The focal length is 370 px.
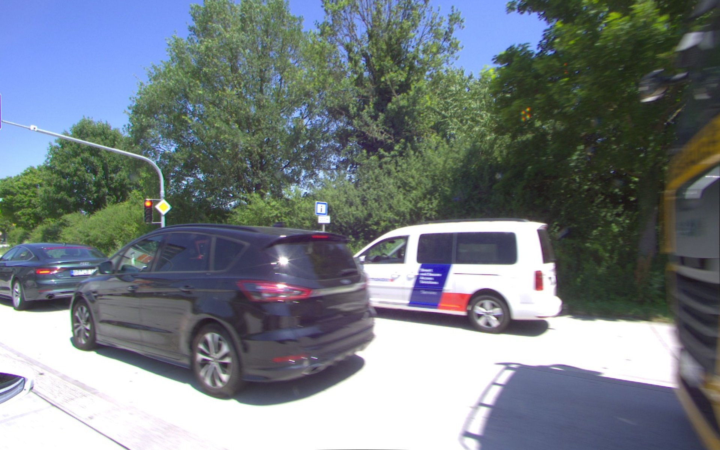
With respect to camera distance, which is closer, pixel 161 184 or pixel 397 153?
pixel 397 153

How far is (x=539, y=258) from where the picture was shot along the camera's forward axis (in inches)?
227

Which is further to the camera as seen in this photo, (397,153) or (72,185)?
(72,185)

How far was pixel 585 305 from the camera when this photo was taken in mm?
8302

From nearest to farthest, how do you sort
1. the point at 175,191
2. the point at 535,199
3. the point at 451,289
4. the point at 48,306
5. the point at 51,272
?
the point at 451,289, the point at 51,272, the point at 48,306, the point at 535,199, the point at 175,191

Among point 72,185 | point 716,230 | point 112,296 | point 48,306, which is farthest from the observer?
point 72,185

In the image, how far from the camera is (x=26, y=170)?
52115 millimetres

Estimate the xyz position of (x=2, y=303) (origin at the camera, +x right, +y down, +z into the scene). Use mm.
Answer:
(-8221, 1587, 8461)

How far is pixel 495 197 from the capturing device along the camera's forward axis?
43.0 ft

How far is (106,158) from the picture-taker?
3750 centimetres

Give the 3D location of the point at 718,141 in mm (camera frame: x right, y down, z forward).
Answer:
(1897, -459, 1951)

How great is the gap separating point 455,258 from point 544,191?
31.4 feet

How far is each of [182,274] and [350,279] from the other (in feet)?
5.91

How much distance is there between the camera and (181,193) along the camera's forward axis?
2642cm

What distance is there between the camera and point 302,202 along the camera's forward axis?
1675 cm

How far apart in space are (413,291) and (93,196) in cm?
4148

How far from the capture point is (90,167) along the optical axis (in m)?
37.6

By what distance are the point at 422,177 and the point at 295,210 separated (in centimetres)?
605

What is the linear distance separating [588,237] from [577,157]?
2.98 meters

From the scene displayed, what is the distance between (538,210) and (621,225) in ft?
7.72

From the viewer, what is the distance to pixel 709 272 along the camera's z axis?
2.22 metres

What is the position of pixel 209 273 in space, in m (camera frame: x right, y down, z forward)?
(-1.50, 0.40, 3.67)
